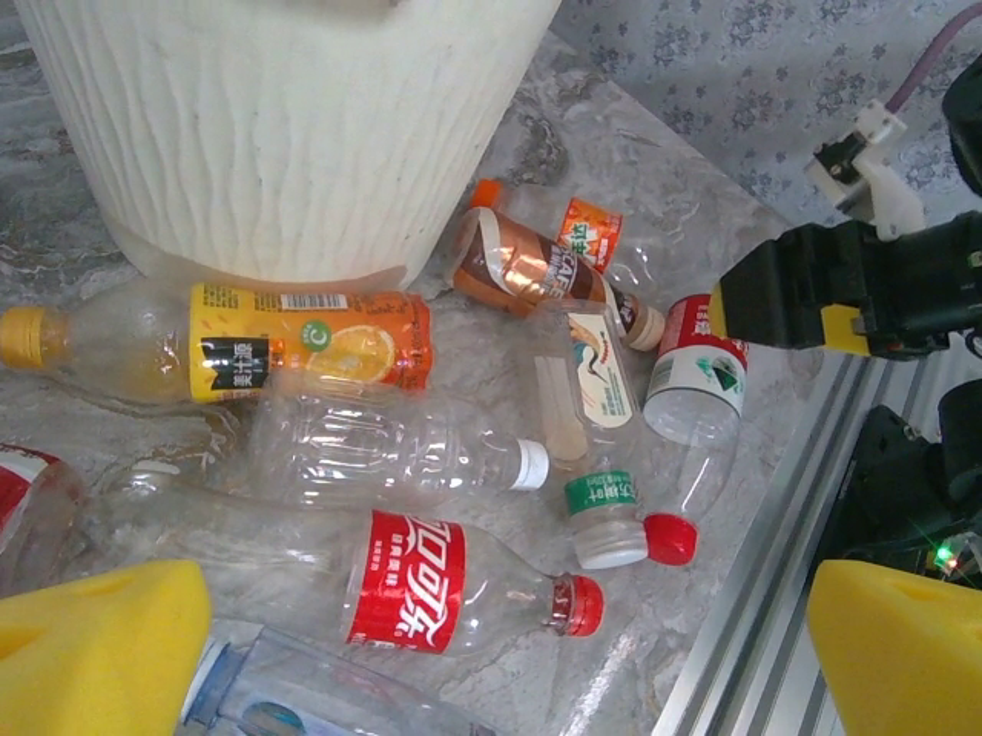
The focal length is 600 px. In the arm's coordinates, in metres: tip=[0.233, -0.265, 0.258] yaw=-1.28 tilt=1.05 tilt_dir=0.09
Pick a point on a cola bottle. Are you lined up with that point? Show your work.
Cola bottle: at (416, 583)
Going straight down, the gripper lands at: (342, 700)
Gap right in the picture ≈ 0.020 m
Gap up in the picture ≈ 0.043 m
Picture right, in the arm's axes = (cos(yaw), sin(yaw)) = (cos(-1.28), sin(-1.28)) = (0.287, -0.958)
Picture up, in the arm's axes = (-sin(yaw), cos(yaw)) = (0.958, 0.287)
Move = gap right · picture right + gap up · picture up = 0.020 · (0.287, -0.958) + 0.043 · (0.958, 0.287) = (0.047, -0.007) m
New position = tip + move = (0.233, -0.265) + (0.047, -0.007) = (0.280, -0.272) m
Distance to move = √(0.047² + (-0.007)²) = 0.048 m
Lined up (within 0.02 m)? 0.048 ≥ 0.02, so no
